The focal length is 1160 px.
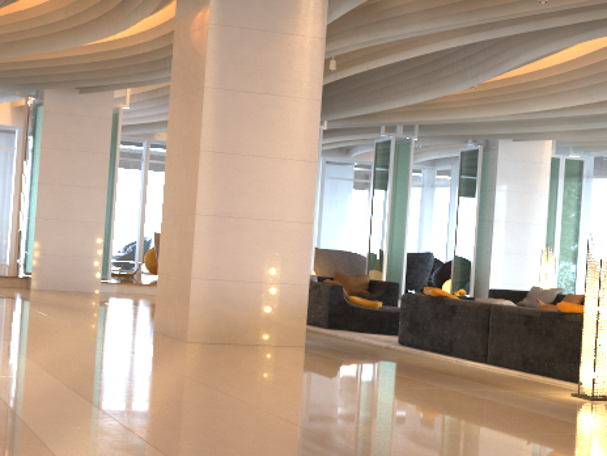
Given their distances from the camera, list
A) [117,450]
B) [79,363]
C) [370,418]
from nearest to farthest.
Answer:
1. [117,450]
2. [370,418]
3. [79,363]

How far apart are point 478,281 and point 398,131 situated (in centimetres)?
352

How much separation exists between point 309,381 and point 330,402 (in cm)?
115

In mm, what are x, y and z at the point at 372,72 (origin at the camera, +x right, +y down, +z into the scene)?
(1093, -2489, 18757)

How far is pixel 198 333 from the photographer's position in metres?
11.3

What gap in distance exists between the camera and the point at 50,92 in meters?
20.3

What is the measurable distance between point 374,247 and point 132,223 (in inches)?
298

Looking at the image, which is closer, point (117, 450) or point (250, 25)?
point (117, 450)

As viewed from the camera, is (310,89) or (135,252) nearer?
(310,89)

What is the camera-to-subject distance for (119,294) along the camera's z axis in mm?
20719

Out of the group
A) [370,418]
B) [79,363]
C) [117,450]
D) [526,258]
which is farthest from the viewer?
[526,258]

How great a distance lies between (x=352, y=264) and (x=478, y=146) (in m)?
3.73

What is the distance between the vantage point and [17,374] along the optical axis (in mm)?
7691

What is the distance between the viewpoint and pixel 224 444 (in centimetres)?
552

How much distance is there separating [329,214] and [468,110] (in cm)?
1078

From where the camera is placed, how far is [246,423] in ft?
20.5

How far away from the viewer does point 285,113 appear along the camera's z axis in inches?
458

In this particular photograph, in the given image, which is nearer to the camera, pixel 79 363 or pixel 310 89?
pixel 79 363

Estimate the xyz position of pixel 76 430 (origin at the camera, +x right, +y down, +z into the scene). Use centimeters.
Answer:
(-111, 99, 560)

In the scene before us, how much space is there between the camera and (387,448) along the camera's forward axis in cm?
578

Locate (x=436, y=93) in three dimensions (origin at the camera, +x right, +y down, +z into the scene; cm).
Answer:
(205, -208, 1822)

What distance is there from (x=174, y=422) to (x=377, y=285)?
13338mm

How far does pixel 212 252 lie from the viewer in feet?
37.3
